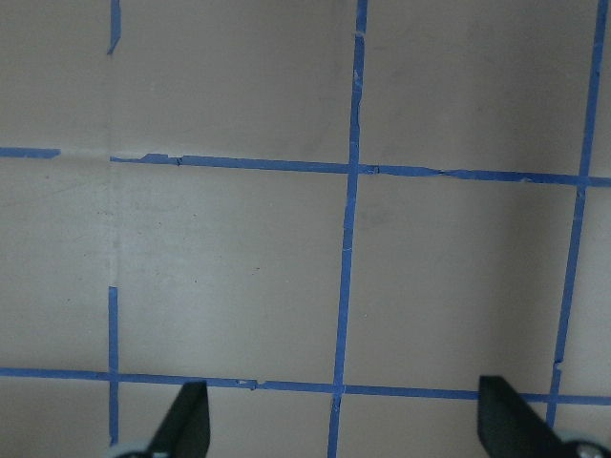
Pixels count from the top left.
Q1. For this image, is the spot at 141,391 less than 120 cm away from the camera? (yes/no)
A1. yes

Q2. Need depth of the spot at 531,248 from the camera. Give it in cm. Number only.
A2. 46.8

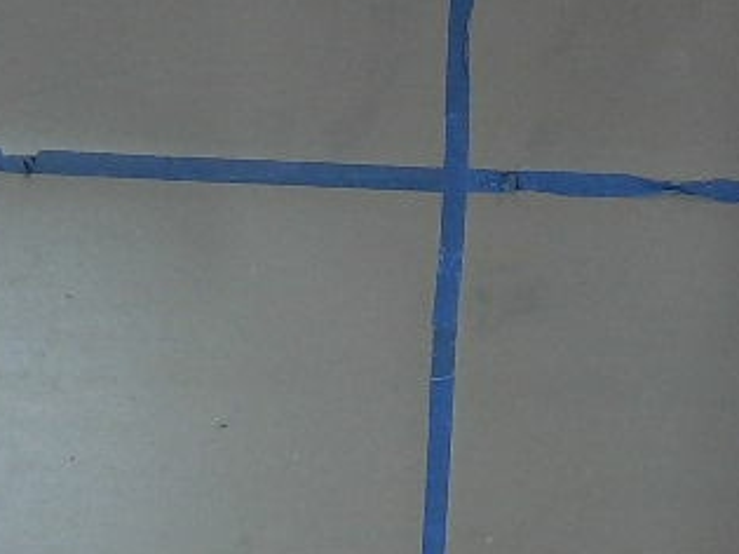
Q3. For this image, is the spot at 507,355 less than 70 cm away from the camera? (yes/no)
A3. yes

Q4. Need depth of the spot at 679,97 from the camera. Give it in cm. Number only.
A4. 46.0

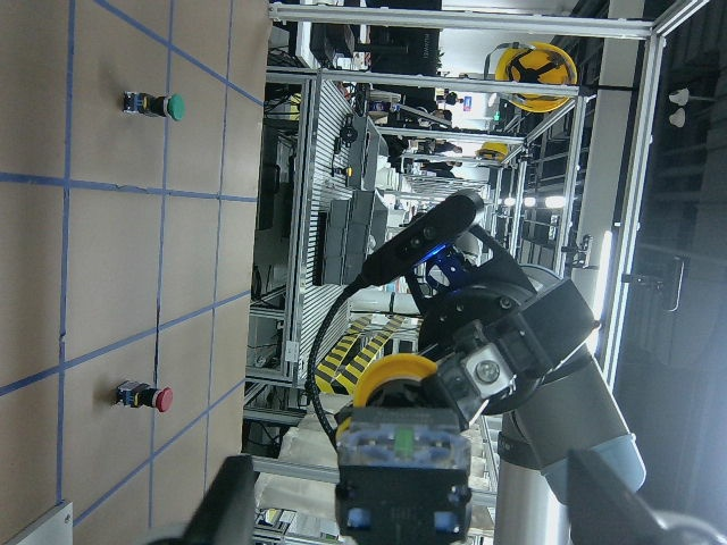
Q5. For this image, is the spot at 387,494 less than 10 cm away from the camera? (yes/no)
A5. no

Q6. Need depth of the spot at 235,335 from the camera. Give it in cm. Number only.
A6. 132.4

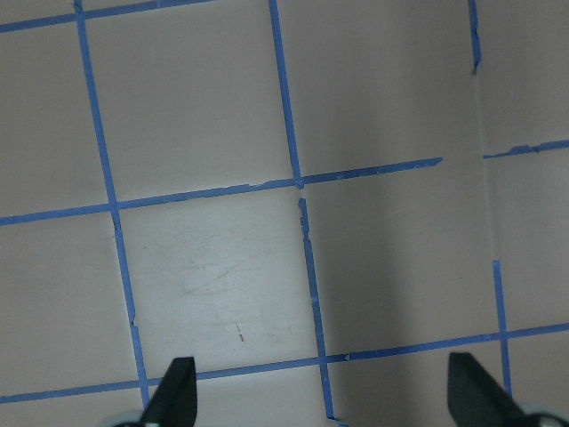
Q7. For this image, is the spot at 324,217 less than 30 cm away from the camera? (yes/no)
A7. no

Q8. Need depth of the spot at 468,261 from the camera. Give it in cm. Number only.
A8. 53.8

